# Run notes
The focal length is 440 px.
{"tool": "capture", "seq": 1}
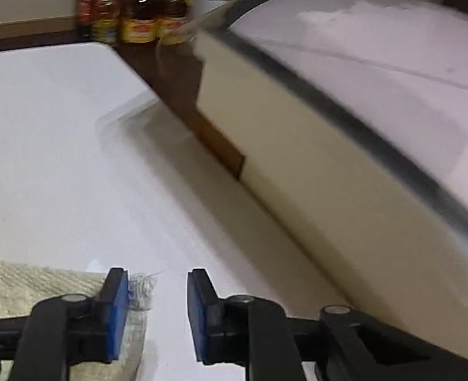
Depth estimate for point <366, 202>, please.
Roughly 23.3 cm.
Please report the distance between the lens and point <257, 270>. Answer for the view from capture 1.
I'd say 25.8 cm.
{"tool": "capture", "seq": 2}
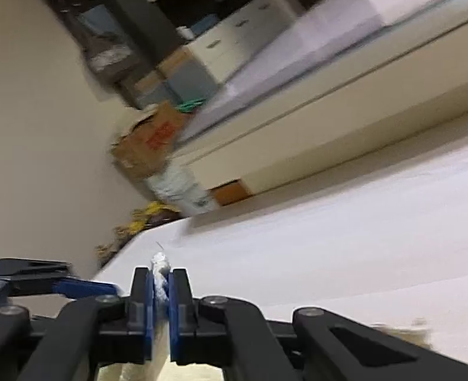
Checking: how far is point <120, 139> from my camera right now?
244.5 cm.
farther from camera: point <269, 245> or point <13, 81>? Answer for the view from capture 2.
Point <13, 81> is deeper.
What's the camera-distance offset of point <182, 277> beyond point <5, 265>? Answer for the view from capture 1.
Approximately 3.6 cm.
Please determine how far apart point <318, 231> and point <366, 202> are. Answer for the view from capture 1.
4.8 cm
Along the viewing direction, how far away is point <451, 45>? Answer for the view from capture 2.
I'd estimate 27.9 cm.
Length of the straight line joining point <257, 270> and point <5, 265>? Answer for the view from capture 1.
The distance is about 14.2 cm.
